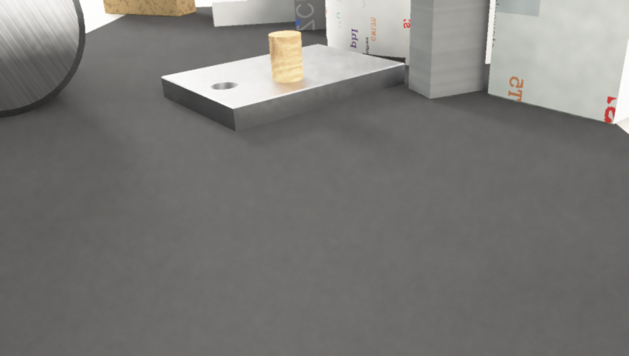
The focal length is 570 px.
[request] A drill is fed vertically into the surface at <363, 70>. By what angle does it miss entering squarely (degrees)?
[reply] 2
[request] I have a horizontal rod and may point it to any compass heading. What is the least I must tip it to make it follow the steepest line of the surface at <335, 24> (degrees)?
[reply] 90
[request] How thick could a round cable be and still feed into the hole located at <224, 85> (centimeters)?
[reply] 1.1
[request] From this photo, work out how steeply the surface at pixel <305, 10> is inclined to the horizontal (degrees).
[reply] 90
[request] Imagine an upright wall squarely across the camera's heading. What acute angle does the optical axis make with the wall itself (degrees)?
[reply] 65
